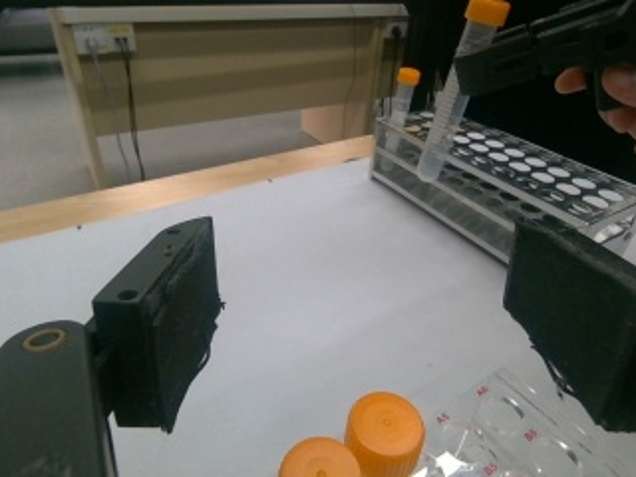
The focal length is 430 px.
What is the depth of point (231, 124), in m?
2.591
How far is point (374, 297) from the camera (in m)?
0.340
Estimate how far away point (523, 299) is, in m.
0.097
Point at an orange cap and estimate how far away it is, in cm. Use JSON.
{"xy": [384, 436], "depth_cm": 11.2}
